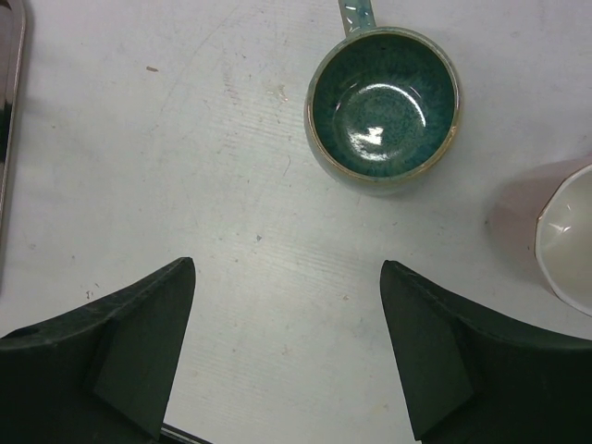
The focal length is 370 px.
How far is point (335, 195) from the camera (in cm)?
31.1
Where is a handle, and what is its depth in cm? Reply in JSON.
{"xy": [356, 13], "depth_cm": 22.6}
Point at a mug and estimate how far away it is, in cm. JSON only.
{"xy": [383, 105], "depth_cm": 28.6}
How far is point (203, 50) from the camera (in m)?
0.320
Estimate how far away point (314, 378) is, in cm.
33.5
